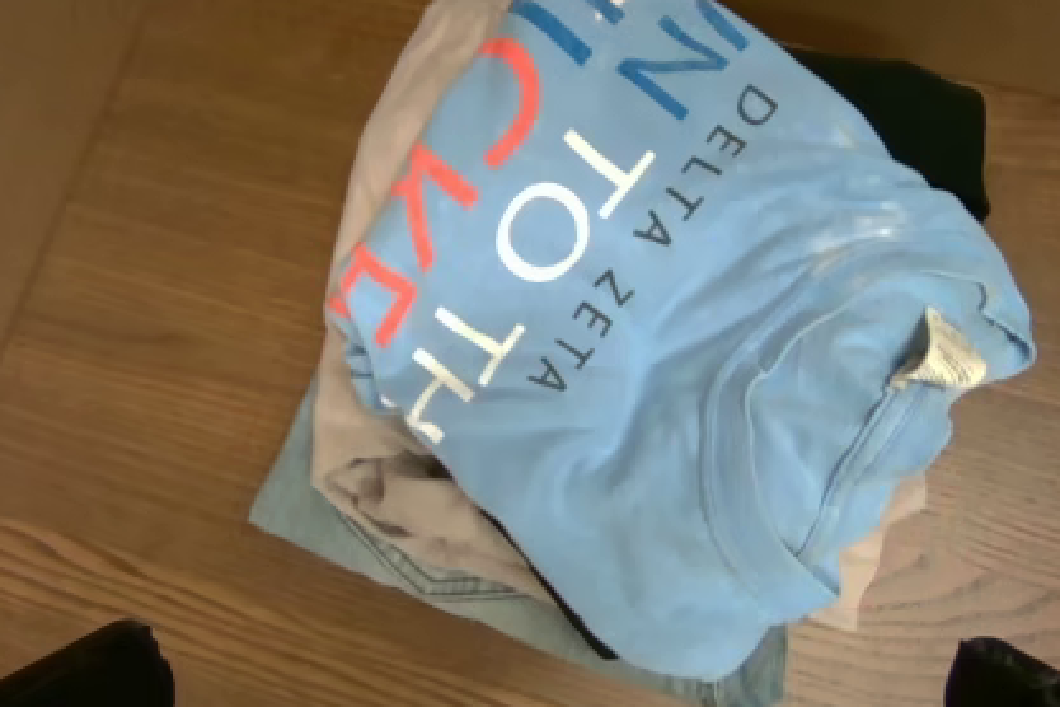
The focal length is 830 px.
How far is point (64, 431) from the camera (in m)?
0.454
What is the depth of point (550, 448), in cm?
32.0
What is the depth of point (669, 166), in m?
0.313
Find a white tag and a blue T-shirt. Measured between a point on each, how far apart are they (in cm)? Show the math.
White tag: pixel (946, 364), depth ≈ 28.5 cm
Blue T-shirt: pixel (674, 308), depth ≈ 31.6 cm
Gap across the image ≈ 9.3 cm
Depth gap = 31.6 - 28.5 = 3.1 cm
Straight-line distance = sqrt(gap across the image^2 + depth gap^2) = sqrt(9.3^2 + 3.1^2) = 9.8 cm
